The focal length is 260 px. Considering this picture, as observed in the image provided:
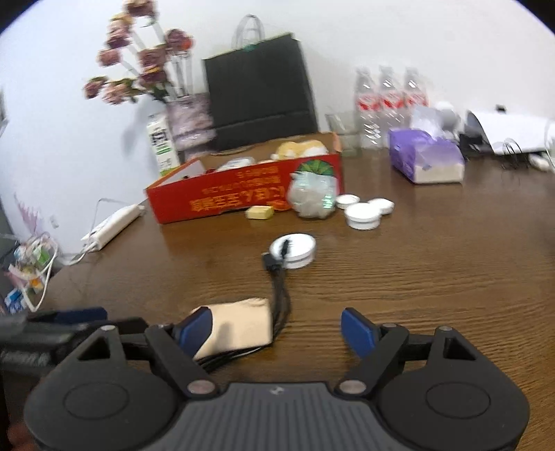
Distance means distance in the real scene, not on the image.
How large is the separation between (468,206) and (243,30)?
2.214 feet

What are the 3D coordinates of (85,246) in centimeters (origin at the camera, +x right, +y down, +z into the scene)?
(-38.3, -0.6, 40.5)

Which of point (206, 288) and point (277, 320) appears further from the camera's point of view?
point (206, 288)

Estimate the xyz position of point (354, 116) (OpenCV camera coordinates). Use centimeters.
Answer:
(19.0, -33.8, 57.4)

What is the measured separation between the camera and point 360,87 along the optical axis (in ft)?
1.743

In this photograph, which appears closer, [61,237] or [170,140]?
[170,140]

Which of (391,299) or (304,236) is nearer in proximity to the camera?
(391,299)

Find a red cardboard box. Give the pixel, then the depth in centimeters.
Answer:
(243, 200), 37.1 centimeters

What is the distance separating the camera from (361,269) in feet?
0.720

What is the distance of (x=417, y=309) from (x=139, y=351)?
17.6 centimetres

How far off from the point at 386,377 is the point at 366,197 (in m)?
0.313

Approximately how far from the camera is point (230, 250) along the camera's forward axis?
292 millimetres

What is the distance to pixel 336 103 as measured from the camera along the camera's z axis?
0.584 metres

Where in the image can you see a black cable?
(279, 295)

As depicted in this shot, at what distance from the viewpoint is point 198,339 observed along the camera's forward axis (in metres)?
0.111

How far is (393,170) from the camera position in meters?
0.423

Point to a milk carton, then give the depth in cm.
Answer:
(161, 144), 64.9 cm

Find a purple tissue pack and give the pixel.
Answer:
[423,156]

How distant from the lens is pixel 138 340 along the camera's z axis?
0.264ft

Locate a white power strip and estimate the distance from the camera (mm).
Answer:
[111, 222], 437 mm

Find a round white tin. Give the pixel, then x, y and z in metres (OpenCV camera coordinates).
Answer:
(295, 248), at (0.015, -0.001, 0.237)

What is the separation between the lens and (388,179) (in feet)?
1.291

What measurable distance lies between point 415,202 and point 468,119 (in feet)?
1.512
